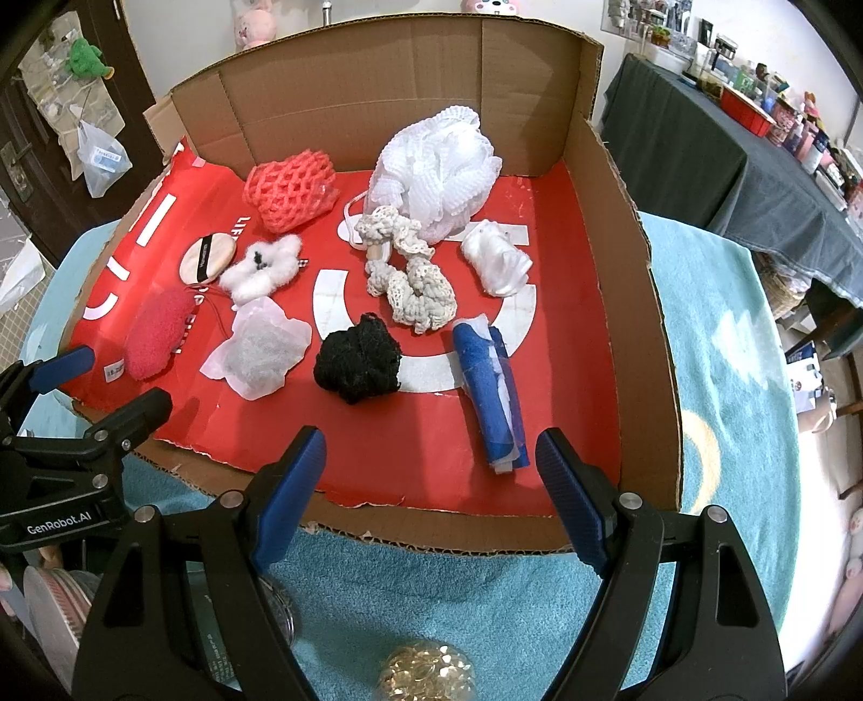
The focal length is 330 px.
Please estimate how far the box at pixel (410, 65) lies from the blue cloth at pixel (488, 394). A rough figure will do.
About 0.22 meters

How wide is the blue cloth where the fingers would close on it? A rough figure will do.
About 0.02 meters

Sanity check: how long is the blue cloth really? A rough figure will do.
About 0.07 meters

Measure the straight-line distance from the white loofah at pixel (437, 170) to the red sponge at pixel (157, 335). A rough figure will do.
About 0.21 meters

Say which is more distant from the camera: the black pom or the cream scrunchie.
The cream scrunchie

